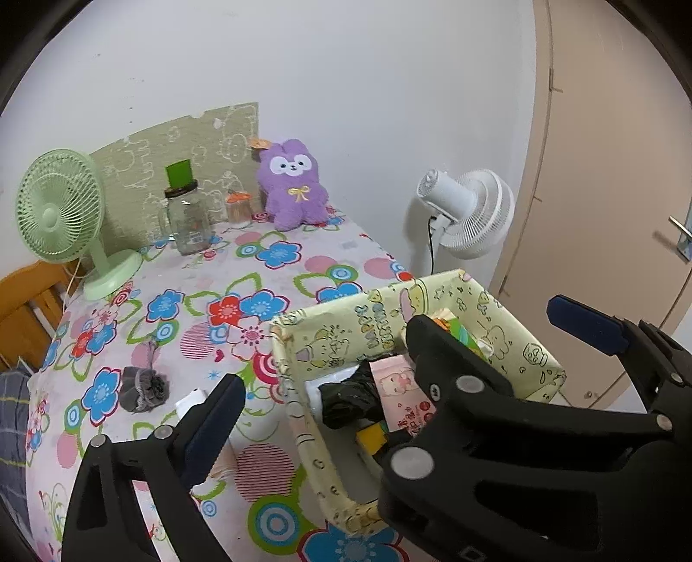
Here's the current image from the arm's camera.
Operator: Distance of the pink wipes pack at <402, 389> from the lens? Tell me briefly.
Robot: About 8.2 inches.
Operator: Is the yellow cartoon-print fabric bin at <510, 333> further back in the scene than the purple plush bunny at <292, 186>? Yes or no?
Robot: no
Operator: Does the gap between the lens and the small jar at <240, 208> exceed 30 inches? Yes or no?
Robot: no
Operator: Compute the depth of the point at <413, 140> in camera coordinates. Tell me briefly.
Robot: Close to 26.4 inches.
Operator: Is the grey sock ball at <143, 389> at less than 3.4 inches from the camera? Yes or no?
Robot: no
